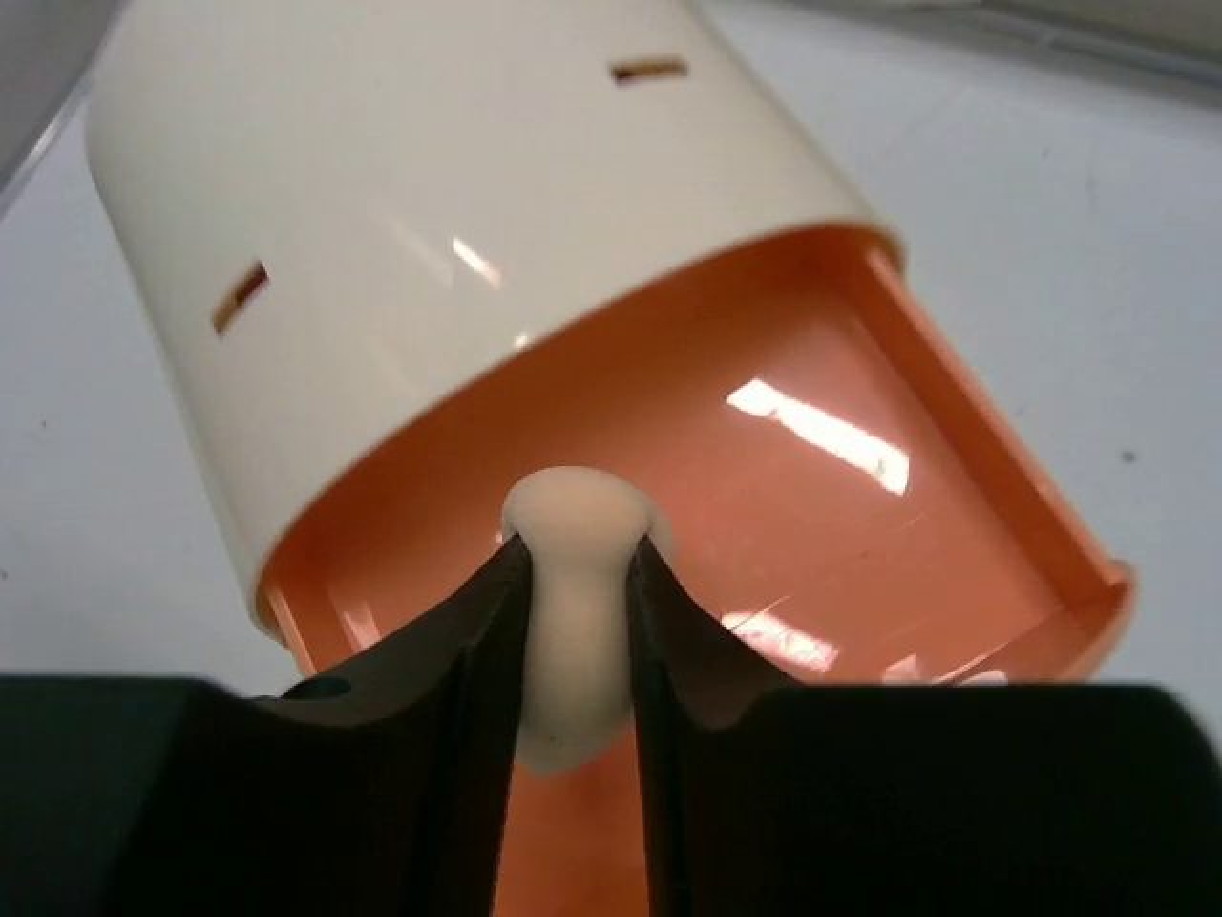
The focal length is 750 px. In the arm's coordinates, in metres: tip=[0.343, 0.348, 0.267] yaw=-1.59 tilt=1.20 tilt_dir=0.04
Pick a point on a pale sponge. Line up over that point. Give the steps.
Pale sponge: pixel (583, 520)
Spot straight below the gripper: (579, 553)
Gap right in the image ~ 0.002 m
Gap up in the image ~ 0.005 m
Image right, in the arm's axes = (cos(yaw), sin(yaw)) = (cos(-1.59), sin(-1.59)) = (-0.019, -1.000)
Image up, in the arm's axes = (-sin(yaw), cos(yaw)) = (1.000, -0.019)
Move = gap right * image right + gap up * image up = 0.002 * (-0.019, -1.000) + 0.005 * (1.000, -0.019) = (0.005, -0.002) m
Goal = tip + move = (0.343, 0.348) + (0.005, -0.002) = (0.348, 0.346) m
Distance to move = sqrt(0.005**2 + (-0.002)**2) = 0.005 m
Lined up already (within 0.02 m)? 0.005 < 0.02, so yes
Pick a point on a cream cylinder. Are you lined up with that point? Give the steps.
Cream cylinder: pixel (367, 195)
Spot straight below the gripper: (579, 553)
Gap right in the image ~ -0.050 m
Gap up in the image ~ 0.082 m
Image right, in the arm's axes = (cos(yaw), sin(yaw)) = (cos(-1.59), sin(-1.59)) = (-0.019, -1.000)
Image up, in the arm's axes = (-sin(yaw), cos(yaw)) = (1.000, -0.019)
Move = gap right * image right + gap up * image up = -0.050 * (-0.019, -1.000) + 0.082 * (1.000, -0.019) = (0.083, 0.048) m
Goal = tip + move = (0.343, 0.348) + (0.083, 0.048) = (0.426, 0.396) m
Distance to move = sqrt(0.083**2 + 0.048**2) = 0.096 m
Lined up (within 0.02 m)? 0.096 >= 0.02, so no
